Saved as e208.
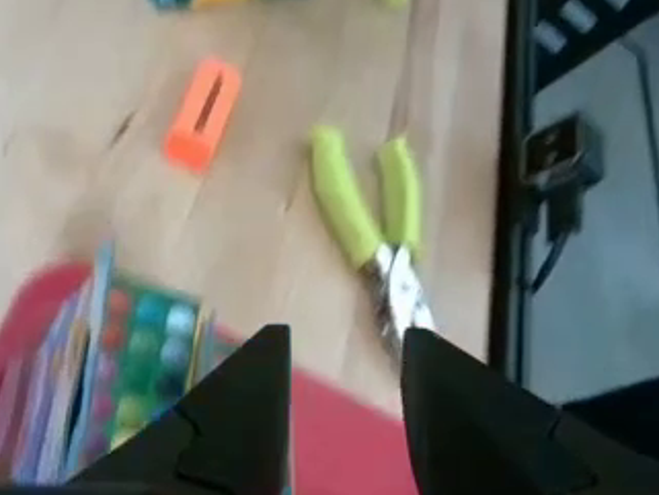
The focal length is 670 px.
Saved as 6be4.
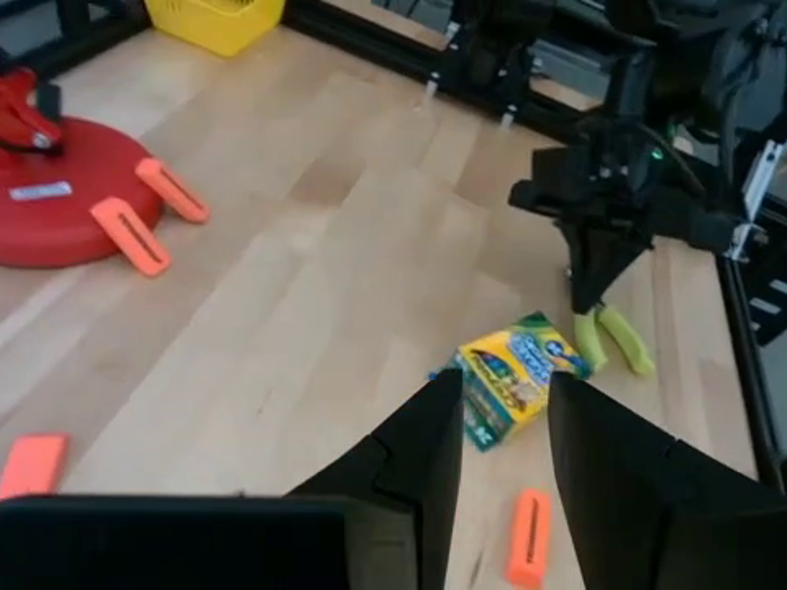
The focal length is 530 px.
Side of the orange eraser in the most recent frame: left.
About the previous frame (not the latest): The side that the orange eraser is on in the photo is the left.
